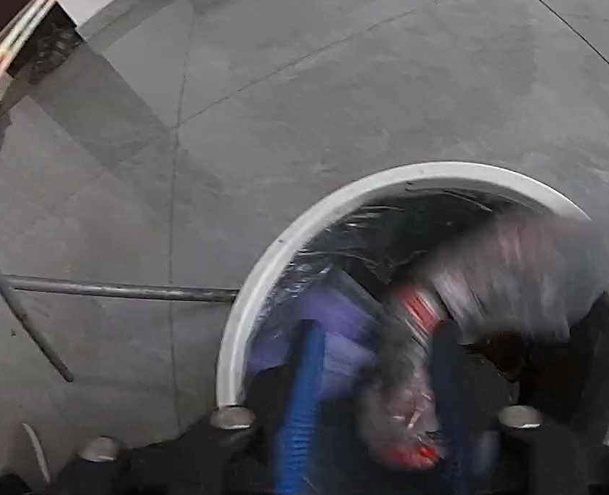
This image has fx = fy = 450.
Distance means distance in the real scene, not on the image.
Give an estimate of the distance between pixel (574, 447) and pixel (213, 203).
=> Approximately 75.6 cm.
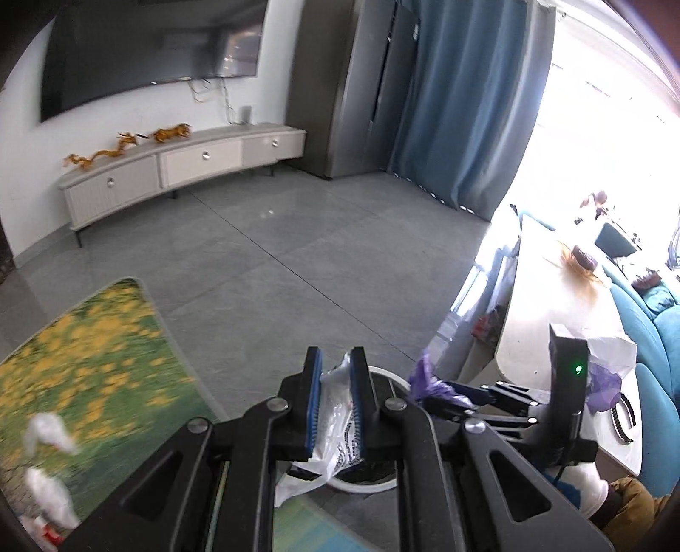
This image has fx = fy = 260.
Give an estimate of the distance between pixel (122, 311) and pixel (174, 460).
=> Approximately 31.3 cm.
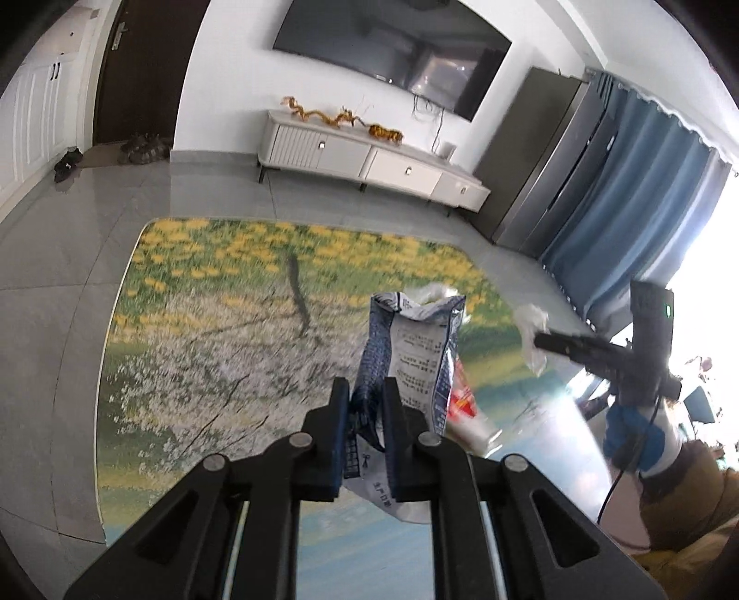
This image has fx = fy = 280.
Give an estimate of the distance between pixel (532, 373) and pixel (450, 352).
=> Approximately 33.5 cm.
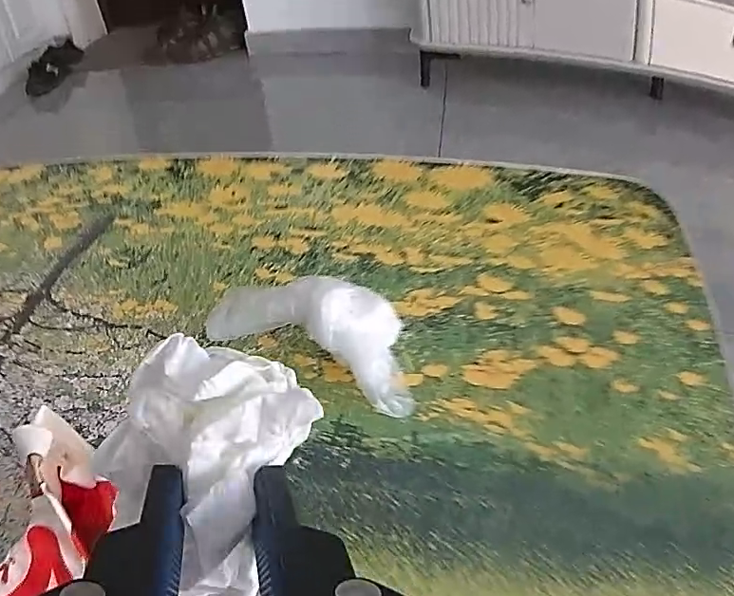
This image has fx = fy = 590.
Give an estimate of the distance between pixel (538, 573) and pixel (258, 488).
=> Approximately 13.3 cm.
